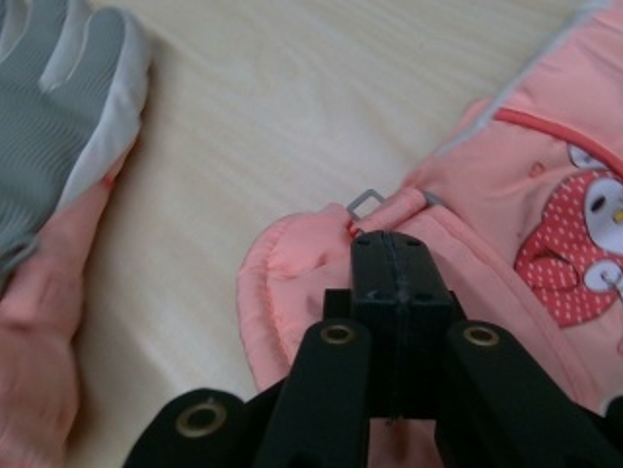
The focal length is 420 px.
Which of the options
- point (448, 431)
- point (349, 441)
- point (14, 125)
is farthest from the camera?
point (14, 125)

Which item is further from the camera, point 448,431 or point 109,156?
point 109,156

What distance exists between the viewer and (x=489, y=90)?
175mm

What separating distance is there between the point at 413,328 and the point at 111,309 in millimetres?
125

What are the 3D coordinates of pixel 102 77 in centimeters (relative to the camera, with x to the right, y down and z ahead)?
(-8.3, -6.3, 17.5)

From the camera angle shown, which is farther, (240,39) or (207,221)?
(240,39)

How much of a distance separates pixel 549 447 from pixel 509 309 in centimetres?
5.5

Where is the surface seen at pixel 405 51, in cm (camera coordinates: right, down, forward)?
(4.3, -8.3, 19.0)

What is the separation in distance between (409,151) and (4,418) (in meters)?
0.157

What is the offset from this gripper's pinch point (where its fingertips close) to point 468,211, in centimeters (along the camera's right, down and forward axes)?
(2.9, -1.3, 0.8)

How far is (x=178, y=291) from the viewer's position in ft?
0.520

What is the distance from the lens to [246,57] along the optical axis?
20.1 cm

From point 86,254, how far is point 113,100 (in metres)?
0.061

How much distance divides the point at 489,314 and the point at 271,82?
0.143 meters

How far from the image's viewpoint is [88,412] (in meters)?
0.146

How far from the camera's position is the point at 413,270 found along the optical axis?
0.085 meters

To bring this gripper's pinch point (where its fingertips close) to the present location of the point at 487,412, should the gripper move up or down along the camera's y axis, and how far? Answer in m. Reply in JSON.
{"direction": "down", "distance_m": 0.016}

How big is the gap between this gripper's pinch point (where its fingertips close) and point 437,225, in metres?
0.020

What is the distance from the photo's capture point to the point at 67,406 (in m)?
0.139

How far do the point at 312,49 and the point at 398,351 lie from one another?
16.3cm

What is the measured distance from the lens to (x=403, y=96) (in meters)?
0.180

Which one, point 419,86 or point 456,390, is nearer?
point 456,390

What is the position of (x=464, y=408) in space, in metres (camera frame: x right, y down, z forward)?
(0.023, 0.026, 0.062)

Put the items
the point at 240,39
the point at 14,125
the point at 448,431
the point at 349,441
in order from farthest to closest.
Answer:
the point at 240,39 → the point at 14,125 → the point at 448,431 → the point at 349,441

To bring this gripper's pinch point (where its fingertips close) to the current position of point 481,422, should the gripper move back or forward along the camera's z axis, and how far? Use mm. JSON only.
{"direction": "back", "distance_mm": 57}

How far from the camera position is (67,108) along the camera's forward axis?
169mm

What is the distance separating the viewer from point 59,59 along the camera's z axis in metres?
0.181
